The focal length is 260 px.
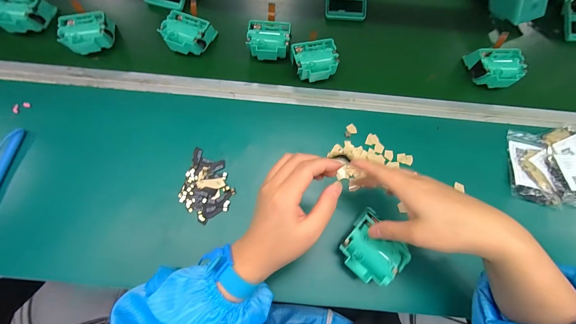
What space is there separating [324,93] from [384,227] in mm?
253

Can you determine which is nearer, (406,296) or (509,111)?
(406,296)

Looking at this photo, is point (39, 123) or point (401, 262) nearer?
point (401, 262)

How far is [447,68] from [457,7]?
157 mm

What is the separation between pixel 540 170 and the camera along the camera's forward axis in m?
0.41

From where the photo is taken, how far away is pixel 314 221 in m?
0.26

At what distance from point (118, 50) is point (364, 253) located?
0.56m

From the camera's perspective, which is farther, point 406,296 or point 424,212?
point 406,296

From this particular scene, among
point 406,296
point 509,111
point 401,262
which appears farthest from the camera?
point 509,111

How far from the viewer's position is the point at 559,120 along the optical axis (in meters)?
0.44

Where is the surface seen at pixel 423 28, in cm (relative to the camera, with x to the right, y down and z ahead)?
(26.7, -26.4, 51.3)

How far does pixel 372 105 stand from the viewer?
45.1 cm

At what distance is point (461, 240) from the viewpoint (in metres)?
0.24

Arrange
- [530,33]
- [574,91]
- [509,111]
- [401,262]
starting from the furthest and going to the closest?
[574,91]
[530,33]
[509,111]
[401,262]

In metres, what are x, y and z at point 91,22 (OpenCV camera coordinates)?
(-0.345, -0.244, 0.457)

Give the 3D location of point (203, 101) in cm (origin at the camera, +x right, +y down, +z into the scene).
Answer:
(-14.2, -10.3, 44.0)

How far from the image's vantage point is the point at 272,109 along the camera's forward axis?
444mm

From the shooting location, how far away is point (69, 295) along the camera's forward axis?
85.4 centimetres

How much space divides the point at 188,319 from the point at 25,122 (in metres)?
0.43

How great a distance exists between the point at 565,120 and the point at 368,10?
0.40 metres

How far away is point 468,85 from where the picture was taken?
484 mm

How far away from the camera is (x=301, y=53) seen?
1.461 feet

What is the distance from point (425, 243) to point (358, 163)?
109 millimetres
